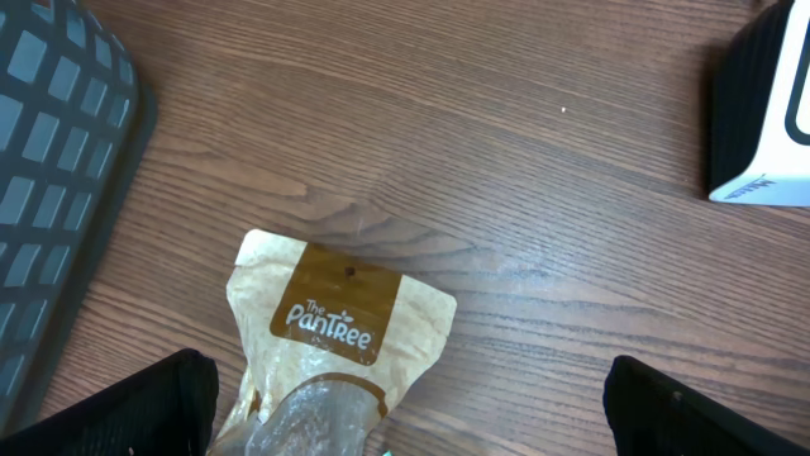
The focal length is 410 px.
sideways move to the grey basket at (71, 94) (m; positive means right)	-0.19
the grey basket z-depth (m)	0.23
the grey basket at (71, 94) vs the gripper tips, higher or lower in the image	higher
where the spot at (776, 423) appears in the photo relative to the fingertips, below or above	below
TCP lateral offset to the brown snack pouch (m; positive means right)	-0.04
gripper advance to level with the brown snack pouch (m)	0.13
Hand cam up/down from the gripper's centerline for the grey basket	up
